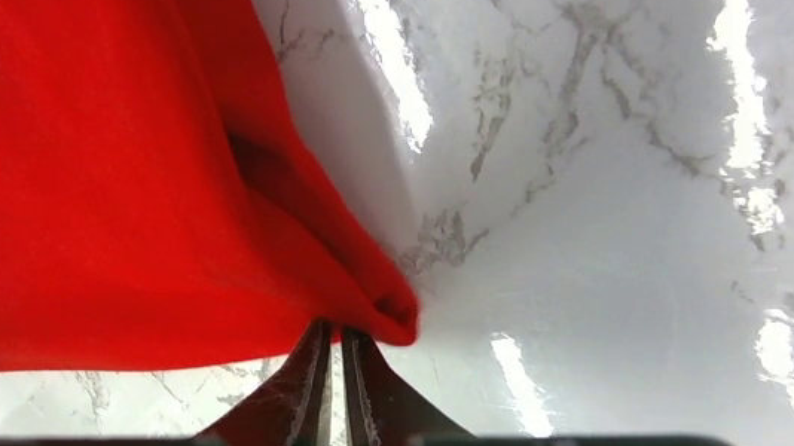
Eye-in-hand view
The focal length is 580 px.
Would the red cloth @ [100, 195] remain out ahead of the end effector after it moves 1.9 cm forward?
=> yes
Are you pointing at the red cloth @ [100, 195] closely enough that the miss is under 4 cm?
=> no
